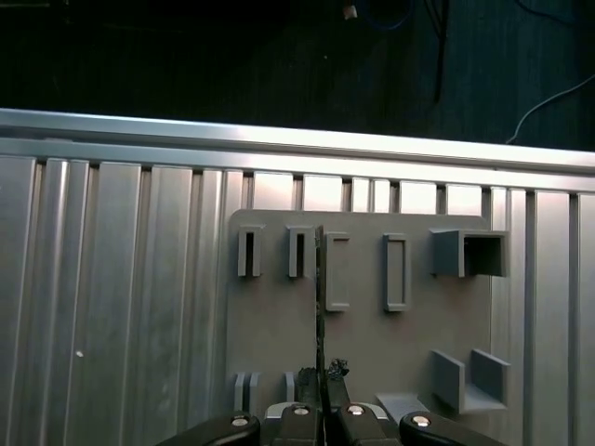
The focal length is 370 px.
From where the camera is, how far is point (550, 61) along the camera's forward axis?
1203 mm

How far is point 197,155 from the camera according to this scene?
0.286 meters

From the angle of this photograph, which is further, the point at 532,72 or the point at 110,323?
the point at 532,72

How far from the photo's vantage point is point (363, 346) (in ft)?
0.930

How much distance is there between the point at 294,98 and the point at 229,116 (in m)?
0.203

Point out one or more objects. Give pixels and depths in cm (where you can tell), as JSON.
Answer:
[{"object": "fixture plate", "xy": [372, 343], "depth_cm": 28.4}, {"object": "ram", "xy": [319, 298]}]

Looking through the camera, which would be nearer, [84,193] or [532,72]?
[84,193]

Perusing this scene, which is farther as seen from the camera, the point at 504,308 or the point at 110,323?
the point at 504,308

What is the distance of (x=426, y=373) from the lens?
0.938 feet

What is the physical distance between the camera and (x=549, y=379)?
303 mm

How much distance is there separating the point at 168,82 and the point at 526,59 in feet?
3.755

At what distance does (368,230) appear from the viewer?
289mm

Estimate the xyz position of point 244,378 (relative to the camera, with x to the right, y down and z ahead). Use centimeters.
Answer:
(-3.8, 11.1, 27.1)

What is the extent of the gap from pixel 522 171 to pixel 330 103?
87.2cm

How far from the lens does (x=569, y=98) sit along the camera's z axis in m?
1.199

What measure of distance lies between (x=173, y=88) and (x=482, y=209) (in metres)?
1.011

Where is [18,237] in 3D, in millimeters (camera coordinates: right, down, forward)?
(-207, 7, 272)

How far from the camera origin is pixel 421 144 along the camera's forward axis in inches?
11.89
